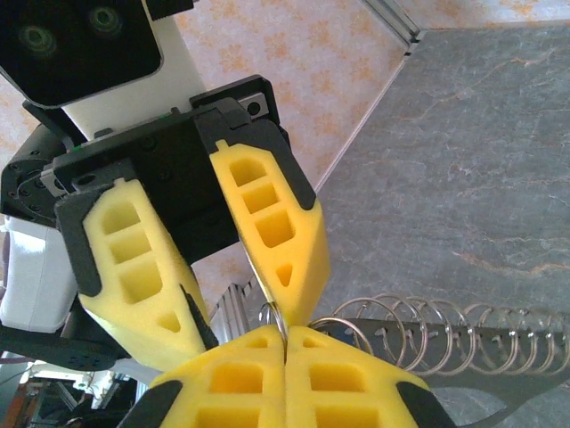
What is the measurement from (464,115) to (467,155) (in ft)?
0.243

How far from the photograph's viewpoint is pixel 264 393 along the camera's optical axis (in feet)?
0.197

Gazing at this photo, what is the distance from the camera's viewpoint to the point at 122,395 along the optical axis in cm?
137.7

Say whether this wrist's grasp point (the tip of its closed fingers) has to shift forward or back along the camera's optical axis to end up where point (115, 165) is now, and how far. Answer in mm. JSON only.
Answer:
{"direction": "forward", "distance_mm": 25}

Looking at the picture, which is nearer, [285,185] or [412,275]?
[285,185]

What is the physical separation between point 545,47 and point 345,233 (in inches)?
15.22

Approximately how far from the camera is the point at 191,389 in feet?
0.201

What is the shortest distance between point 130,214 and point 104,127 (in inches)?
1.62

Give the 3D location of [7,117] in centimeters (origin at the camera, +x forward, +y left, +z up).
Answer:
(61.4, 50.0, 16.7)

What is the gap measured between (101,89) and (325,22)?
696 mm

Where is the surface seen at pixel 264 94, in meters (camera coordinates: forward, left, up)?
(0.147, 0.010, 0.049)

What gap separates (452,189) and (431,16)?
1.239 feet

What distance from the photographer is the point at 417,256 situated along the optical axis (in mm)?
479

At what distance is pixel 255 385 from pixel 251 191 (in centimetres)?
5.6

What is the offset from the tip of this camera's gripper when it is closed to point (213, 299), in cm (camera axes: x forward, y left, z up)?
(84.8, 20.4, -20.3)

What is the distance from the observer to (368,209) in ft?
1.976

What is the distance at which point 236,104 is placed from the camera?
13.0cm

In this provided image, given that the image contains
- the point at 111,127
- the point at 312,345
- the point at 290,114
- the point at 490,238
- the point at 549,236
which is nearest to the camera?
the point at 312,345

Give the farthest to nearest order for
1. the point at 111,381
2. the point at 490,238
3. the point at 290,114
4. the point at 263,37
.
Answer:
1. the point at 111,381
2. the point at 290,114
3. the point at 263,37
4. the point at 490,238

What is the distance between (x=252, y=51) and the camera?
2.249ft

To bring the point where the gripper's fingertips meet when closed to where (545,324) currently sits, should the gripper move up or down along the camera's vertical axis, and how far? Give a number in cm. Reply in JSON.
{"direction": "down", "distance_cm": 7.1}

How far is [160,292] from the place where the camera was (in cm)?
9.0

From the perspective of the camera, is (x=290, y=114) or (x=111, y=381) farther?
(x=111, y=381)

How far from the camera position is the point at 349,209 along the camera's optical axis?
64.4 centimetres

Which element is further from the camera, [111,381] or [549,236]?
[111,381]

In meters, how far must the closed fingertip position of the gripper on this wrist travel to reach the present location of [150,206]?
0.057

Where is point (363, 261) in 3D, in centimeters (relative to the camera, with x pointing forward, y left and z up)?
(55.9, -12.1, -8.1)
